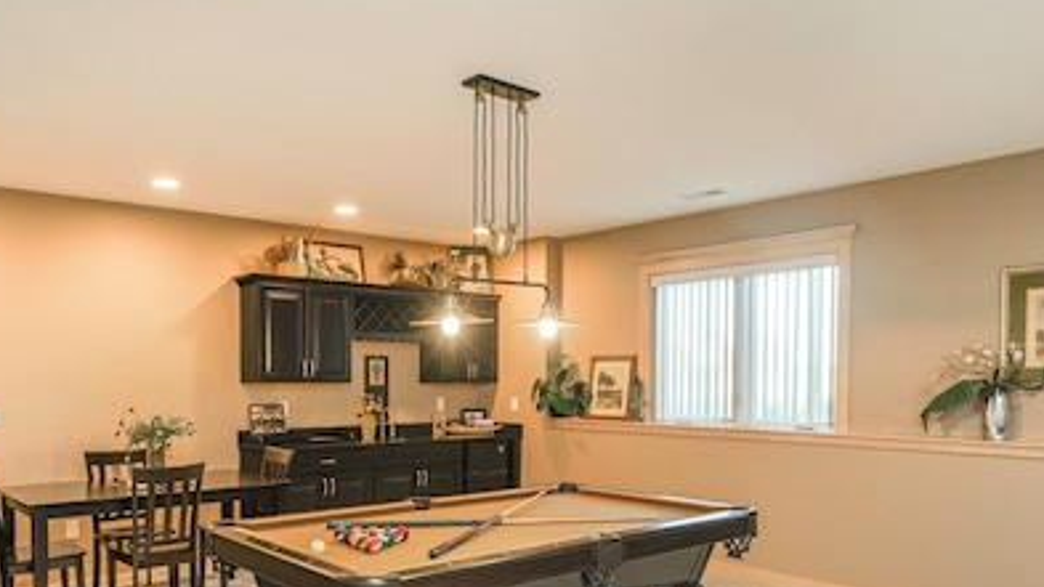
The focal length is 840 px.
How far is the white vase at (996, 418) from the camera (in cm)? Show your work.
Edges: (996, 387), (996, 441)
Actual size ≈ 30.7 cm
Size in pixels = 441 - 387 = 54 px
Depth = focal length * actual size / size in pixels = 840 * 30.7 / 54 = 477.6 cm
